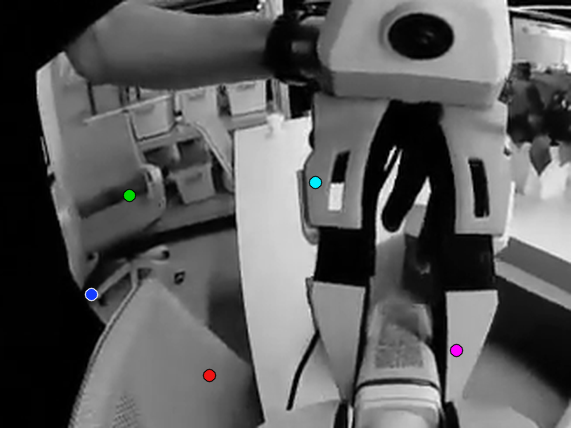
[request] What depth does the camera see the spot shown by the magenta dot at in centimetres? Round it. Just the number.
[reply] 11
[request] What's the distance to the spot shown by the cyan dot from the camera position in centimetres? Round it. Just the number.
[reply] 15
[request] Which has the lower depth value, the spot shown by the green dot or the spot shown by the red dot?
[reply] spot shown by the red dot
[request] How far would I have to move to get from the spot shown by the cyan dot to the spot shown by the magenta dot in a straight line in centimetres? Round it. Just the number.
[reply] 8
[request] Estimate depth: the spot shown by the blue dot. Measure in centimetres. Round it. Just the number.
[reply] 201
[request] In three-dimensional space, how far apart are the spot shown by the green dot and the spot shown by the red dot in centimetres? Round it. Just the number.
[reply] 190
